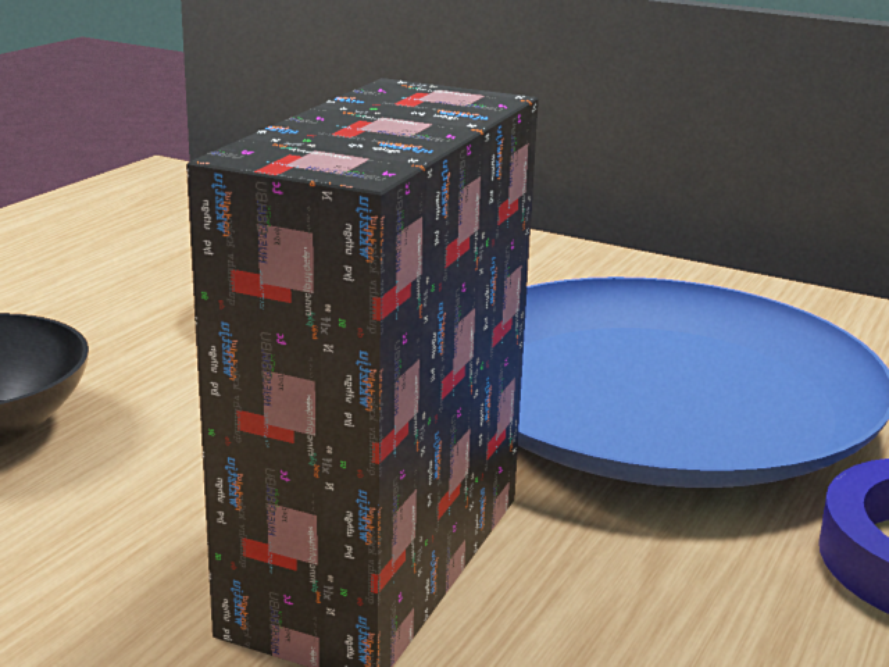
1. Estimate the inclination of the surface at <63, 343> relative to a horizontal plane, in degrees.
66
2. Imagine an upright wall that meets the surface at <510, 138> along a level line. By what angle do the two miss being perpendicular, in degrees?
90
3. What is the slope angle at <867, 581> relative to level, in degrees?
90
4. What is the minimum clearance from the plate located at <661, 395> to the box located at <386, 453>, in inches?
0.4
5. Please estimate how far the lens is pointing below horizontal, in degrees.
24
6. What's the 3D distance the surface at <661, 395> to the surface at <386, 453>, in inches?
11.5
